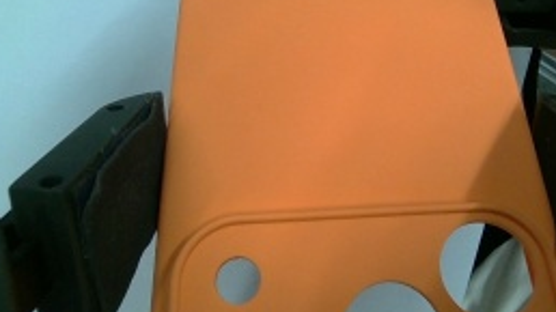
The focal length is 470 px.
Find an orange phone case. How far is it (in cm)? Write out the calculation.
Position in the image: (348, 147)
Edges: (169, 120), (525, 118)
Size in the image = sqrt((525 - 169)^2 + (120 - 118)^2) = 356 px
Physical size: about 7.1 cm
Distance from the camera = focal length * physical size / size in the image = 470 * 7.1 / 356 = 9.4 cm
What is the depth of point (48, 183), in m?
0.067
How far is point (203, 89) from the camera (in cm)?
9.6
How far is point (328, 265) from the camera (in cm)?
8.2
